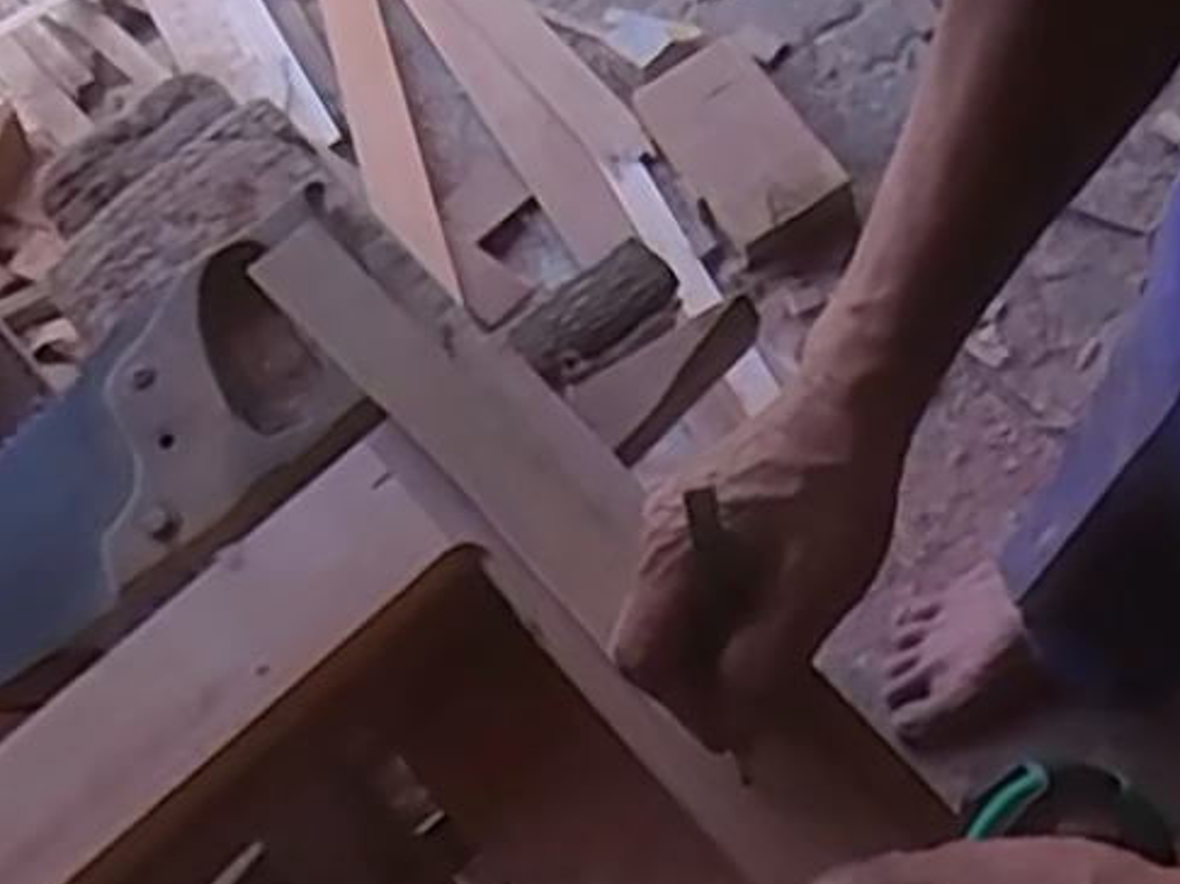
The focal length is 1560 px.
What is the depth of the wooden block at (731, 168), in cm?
148.8
